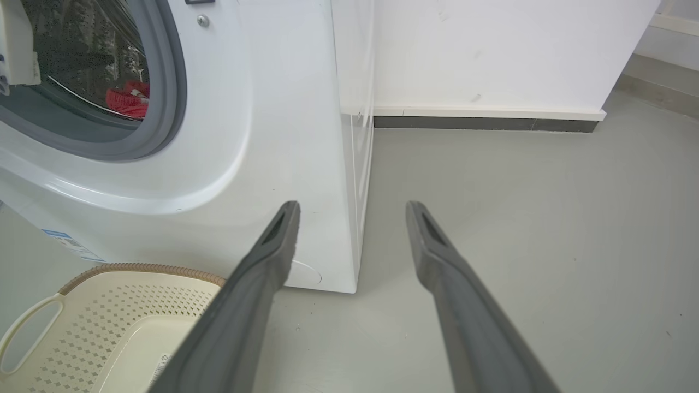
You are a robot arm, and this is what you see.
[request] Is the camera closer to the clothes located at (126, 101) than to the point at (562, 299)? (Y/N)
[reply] Y
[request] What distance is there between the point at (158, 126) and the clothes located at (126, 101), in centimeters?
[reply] 18.0 centimetres
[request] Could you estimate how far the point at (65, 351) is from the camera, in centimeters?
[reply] 38.3 centimetres
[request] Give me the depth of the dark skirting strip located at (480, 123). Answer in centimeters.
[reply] 84.3 centimetres
